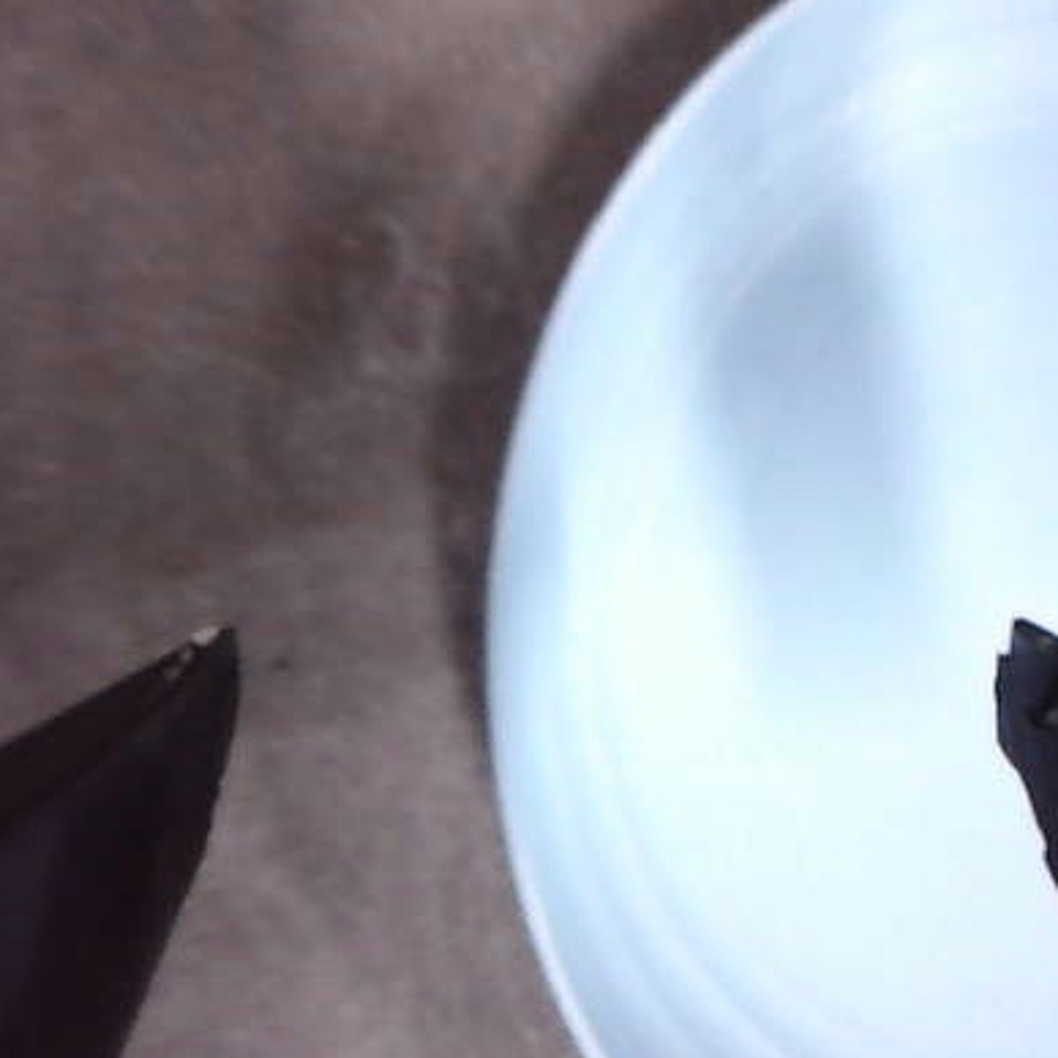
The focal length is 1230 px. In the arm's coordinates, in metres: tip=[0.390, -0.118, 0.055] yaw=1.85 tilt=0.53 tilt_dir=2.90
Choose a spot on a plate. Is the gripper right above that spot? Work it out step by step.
Plate: at (1032, 284)
Spot straight below the gripper: (571, 650)
Gap right in the picture: about 0.075 m
Gap up in the picture: about 0.051 m
Picture right, in the arm's axes = (cos(yaw), sin(yaw)) = (cos(1.85), sin(1.85)) = (-0.276, 0.961)
Picture up, in the arm's axes = (-sin(yaw), cos(yaw)) = (-0.961, -0.276)
Move = gap right * picture right + gap up * picture up = 0.075 * (-0.276, 0.961) + 0.051 * (-0.961, -0.276) = (-0.070, 0.058) m
New position = tip + move = (0.390, -0.118) + (-0.070, 0.058) = (0.320, -0.060) m
Distance to move = sqrt((-0.070)^2 + 0.058^2) = 0.091 m
Lined up (within 0.02 m)? 0.091 >= 0.02, so no
